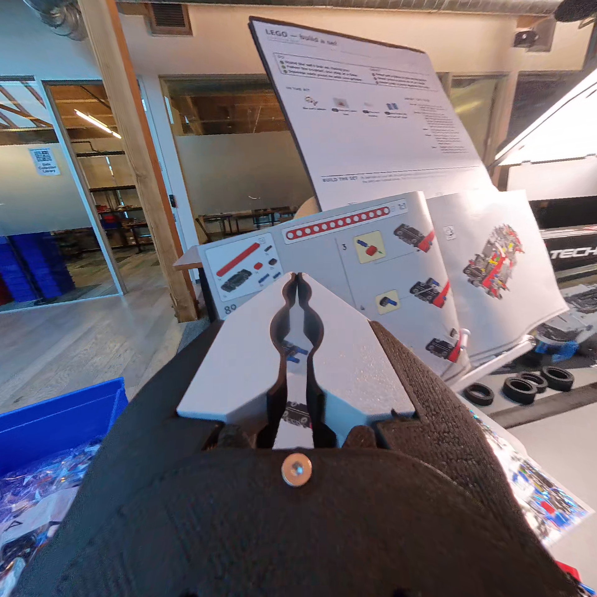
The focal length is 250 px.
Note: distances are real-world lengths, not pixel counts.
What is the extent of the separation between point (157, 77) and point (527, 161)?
3.691 meters

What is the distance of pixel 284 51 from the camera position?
28.5 cm

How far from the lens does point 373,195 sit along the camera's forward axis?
0.895 feet

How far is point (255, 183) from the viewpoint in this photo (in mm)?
3418

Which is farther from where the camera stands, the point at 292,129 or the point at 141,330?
the point at 141,330

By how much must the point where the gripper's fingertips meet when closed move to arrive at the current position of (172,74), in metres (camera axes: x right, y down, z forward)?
(-1.378, -2.441, 2.592)

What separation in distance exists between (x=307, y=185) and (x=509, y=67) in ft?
10.223

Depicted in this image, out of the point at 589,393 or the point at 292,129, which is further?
the point at 589,393

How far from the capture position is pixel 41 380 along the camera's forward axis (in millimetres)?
1783

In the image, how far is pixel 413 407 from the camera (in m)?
0.066

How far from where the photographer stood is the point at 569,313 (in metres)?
0.434

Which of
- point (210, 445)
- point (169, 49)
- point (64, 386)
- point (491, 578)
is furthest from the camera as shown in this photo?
point (169, 49)

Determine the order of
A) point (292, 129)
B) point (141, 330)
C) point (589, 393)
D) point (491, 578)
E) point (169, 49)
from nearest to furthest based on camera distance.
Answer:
point (491, 578)
point (292, 129)
point (589, 393)
point (141, 330)
point (169, 49)

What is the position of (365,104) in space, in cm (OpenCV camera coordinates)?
(8.3, -23.9, 30.8)

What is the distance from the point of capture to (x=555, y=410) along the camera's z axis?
1.324 feet

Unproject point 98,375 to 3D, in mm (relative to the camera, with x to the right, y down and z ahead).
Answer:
(-1428, 548, 1790)

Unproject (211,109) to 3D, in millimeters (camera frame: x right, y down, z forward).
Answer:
(-1127, -2461, 3258)

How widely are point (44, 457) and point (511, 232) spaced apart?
0.769 meters

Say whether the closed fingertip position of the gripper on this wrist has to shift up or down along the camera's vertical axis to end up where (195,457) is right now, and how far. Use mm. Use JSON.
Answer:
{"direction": "down", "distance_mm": 48}

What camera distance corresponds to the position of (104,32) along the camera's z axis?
1.644 meters

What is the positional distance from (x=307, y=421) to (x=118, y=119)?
2.539 meters

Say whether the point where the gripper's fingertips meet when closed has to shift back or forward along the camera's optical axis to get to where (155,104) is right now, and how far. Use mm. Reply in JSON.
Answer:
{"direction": "forward", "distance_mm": 2659}

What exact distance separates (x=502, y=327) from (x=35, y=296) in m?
5.117

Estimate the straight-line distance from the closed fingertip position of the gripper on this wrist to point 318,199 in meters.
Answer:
0.128

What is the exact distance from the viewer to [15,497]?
332 mm

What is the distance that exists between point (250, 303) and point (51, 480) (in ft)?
1.575

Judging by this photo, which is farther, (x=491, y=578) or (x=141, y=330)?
(x=141, y=330)
